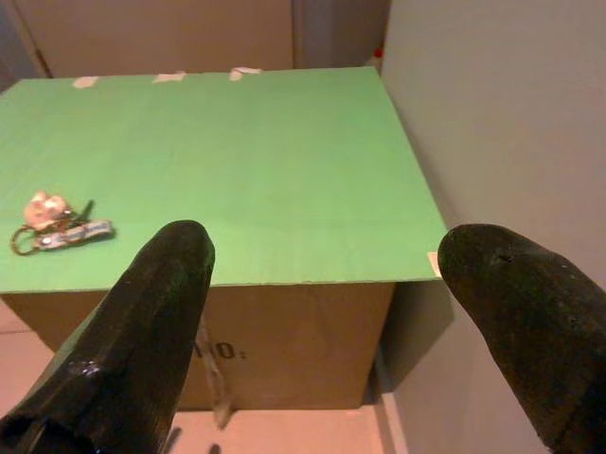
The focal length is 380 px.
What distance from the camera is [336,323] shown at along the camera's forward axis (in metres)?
0.502

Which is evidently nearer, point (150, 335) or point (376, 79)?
point (150, 335)

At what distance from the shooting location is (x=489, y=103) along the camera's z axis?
0.320 meters

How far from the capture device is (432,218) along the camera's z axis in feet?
1.265

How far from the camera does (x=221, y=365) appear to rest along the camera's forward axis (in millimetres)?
598

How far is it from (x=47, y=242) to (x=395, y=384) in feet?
1.855

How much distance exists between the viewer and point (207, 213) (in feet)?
1.268

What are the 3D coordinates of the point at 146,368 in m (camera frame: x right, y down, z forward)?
(-0.026, 0.024, 0.062)

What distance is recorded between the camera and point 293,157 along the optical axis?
0.456 metres

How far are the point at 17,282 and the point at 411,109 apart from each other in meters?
0.474

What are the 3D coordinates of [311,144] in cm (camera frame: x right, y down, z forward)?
(1.1, -10.3, 47.5)

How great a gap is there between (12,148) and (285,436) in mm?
643

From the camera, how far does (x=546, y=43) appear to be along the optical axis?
0.249 meters

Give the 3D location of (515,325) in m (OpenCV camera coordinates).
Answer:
(0.042, 0.020, 0.074)

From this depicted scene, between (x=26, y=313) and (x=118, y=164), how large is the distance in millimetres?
230

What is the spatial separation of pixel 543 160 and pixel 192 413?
2.371ft

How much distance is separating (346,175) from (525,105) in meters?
0.197

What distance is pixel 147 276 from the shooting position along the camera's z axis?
0.071m

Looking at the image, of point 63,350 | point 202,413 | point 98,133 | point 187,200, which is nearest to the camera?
point 63,350

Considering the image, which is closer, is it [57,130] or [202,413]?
[57,130]

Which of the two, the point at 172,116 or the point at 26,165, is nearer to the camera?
the point at 26,165

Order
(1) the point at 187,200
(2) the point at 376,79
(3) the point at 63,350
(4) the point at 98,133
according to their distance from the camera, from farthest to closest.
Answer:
(2) the point at 376,79, (4) the point at 98,133, (1) the point at 187,200, (3) the point at 63,350

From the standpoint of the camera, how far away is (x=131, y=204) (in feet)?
1.297
